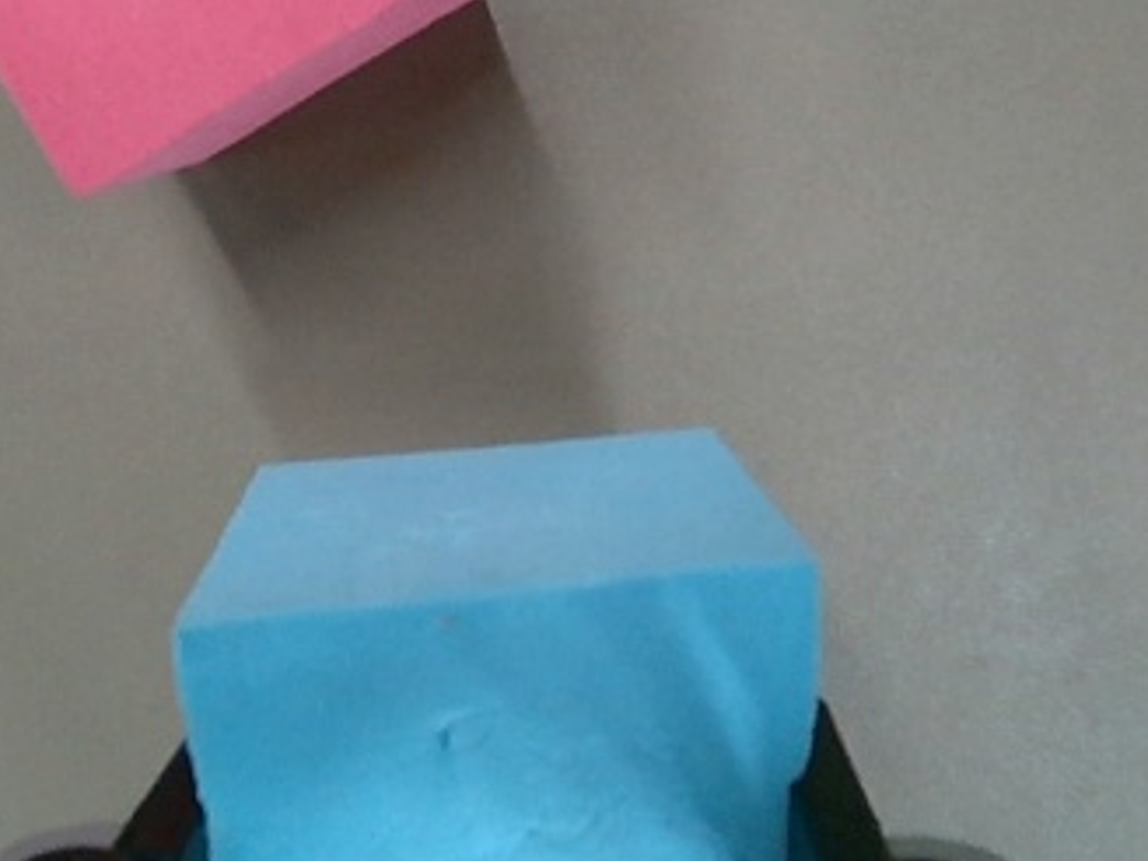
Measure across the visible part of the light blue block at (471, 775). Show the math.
Actual size ~ 5.6 cm
Edge pixels: (197, 775), (796, 775)
Size in pixels = 796 - 197 = 599 px
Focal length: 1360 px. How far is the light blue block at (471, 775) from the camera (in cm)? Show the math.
Distance from the camera = focal length * actual size / size in pixels = 1360 * 5.6 / 599 = 12.7 cm
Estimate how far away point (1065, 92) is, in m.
0.24
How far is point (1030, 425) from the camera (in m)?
0.26
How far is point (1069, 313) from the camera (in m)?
0.25
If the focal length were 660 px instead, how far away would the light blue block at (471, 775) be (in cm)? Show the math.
Distance from the camera = focal length * actual size / size in pixels = 660 * 5.6 / 599 = 6.2 cm
